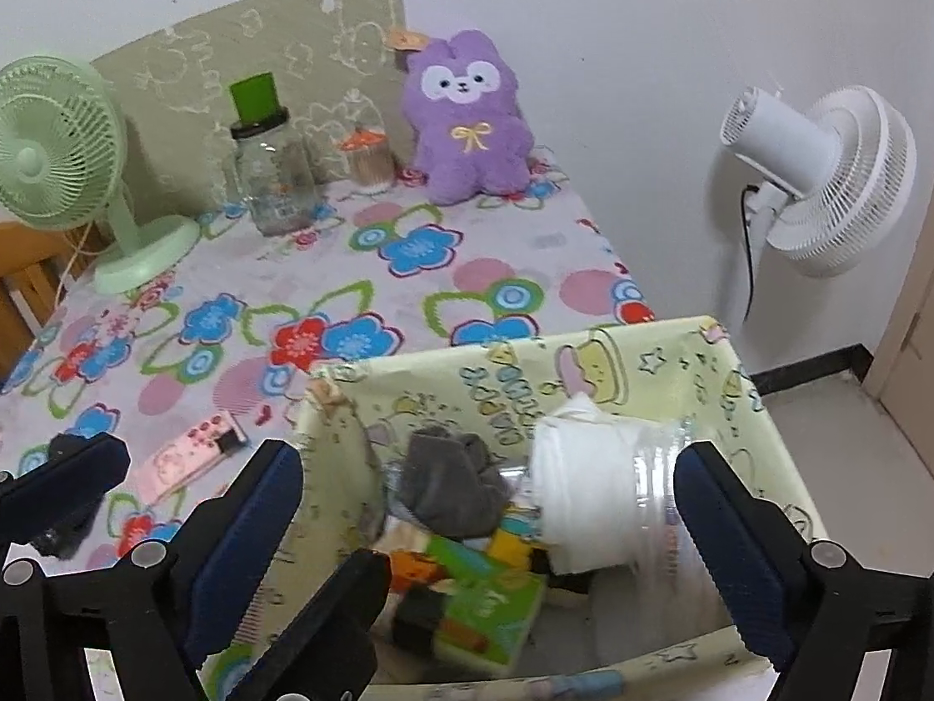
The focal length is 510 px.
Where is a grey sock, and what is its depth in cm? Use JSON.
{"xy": [450, 479], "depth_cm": 22.3}
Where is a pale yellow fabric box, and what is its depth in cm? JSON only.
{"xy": [666, 371], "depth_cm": 24.0}
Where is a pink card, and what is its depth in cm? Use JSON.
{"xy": [192, 454], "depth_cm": 30.7}
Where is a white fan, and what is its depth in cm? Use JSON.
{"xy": [825, 179], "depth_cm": 55.1}
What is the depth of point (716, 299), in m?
0.914
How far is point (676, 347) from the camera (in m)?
0.233
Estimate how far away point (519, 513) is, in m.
0.226
